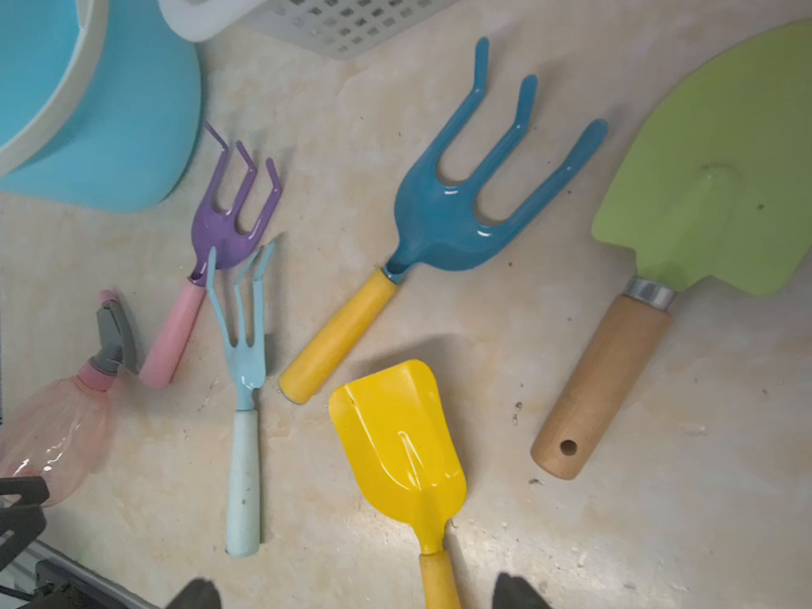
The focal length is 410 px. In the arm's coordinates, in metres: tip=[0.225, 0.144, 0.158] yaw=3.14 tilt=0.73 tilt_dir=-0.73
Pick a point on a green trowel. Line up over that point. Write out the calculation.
Green trowel: pixel (731, 170)
Where the gripper would land: (512, 452)
Error right in the image ~ 0.084 m
Error up in the image ~ 0.116 m
Image right, in the arm's axes = (cos(yaw), sin(yaw)) = (cos(3.14), sin(3.14)) = (-1.000, 0.002)
Image up, in the arm's axes = (-sin(yaw), cos(yaw)) = (-0.002, -1.000)
Move = error right * image right + error up * image up = 0.084 * (-1.000, 0.002) + 0.116 * (-0.002, -1.000) = (-0.084, -0.116) m
Target = tip + move = (0.225, 0.144) + (-0.084, -0.116) = (0.141, 0.028) m
Distance to move = sqrt((-0.084)**2 + (-0.116)**2) = 0.143 m
Lined up before the move (within 0.02 m)? 0.143 >= 0.02, so no
